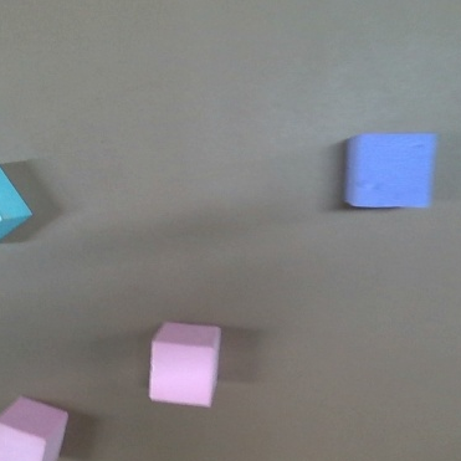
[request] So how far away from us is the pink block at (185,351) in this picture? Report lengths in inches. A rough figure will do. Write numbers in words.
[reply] eighteen inches
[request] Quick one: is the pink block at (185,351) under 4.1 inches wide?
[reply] yes
